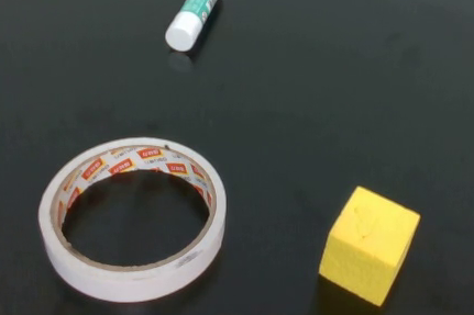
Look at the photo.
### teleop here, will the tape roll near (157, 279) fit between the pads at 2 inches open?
No.

